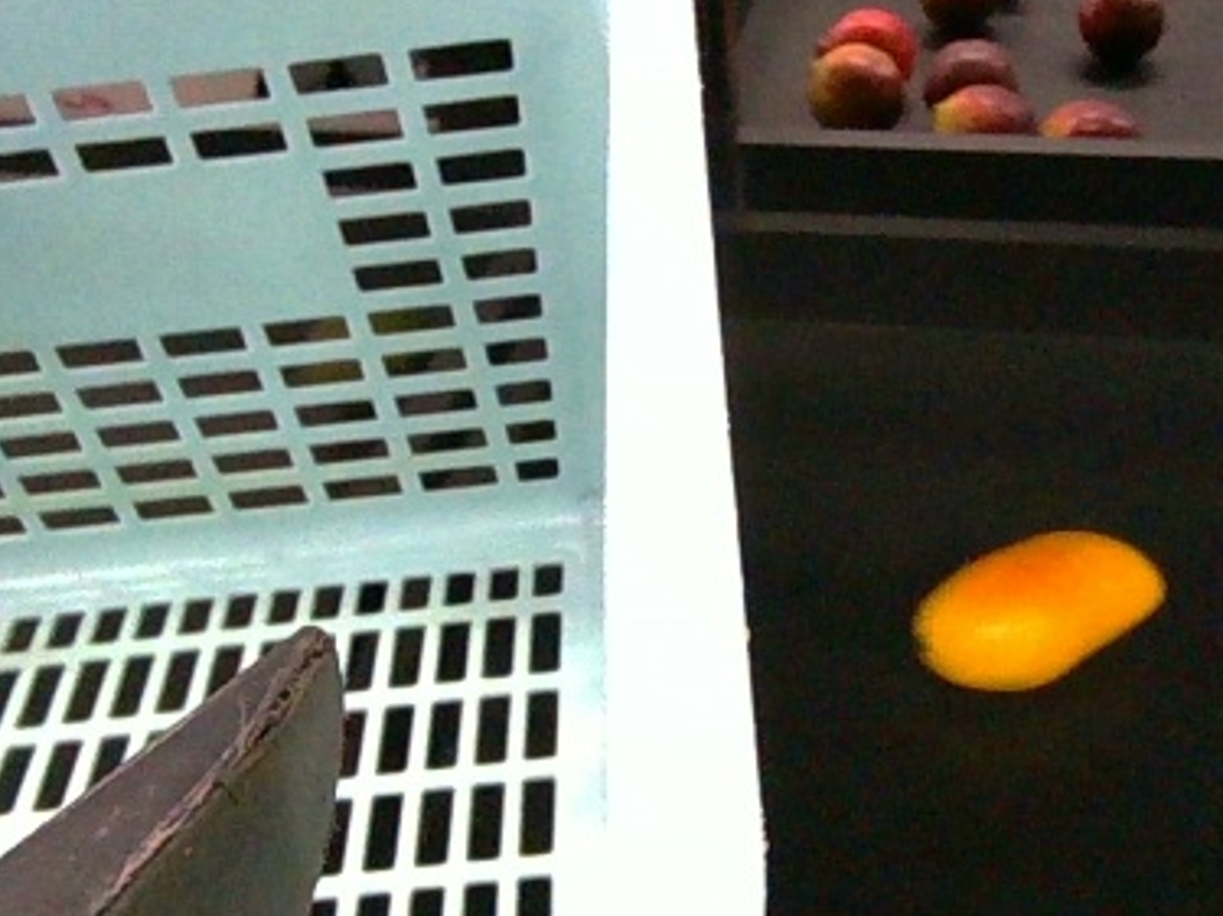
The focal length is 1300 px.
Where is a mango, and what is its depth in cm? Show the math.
Position in the image: (1041, 604)
Edge pixels: (1004, 545), (1068, 673)
Apparent span = √((1068 - 1004)² + (673 - 545)²) = 143 px
Actual span ≈ 6.0 cm
Distance = focal length × actual span / apparent span = 1300 × 6.0 / 143 = 54.5 cm
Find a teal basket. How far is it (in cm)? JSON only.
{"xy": [216, 249], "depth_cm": 34.1}
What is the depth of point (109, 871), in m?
0.072
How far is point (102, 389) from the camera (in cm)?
37.6
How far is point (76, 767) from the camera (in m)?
0.358
